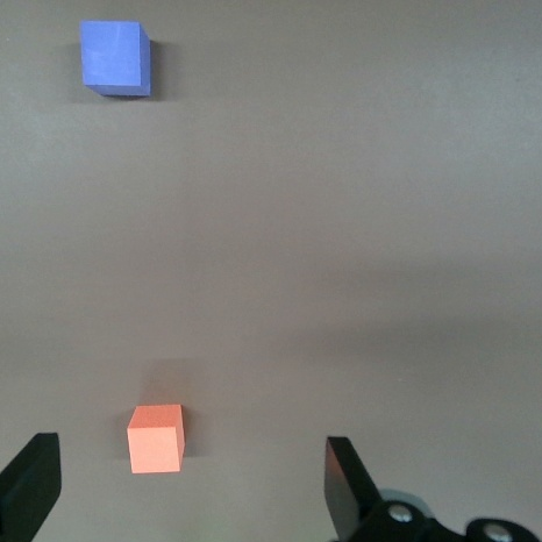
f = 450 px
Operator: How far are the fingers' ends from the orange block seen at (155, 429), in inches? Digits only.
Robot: 16.3
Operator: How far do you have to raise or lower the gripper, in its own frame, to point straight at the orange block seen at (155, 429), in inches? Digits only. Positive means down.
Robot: 6.6
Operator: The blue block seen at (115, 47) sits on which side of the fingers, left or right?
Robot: left
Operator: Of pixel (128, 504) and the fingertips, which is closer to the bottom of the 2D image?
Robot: pixel (128, 504)
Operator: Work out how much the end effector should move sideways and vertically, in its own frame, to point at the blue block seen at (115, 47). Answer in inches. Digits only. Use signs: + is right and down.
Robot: (-3.9, -10.3)
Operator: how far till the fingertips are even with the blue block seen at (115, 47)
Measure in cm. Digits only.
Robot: 32.2
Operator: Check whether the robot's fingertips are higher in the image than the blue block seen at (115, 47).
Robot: no
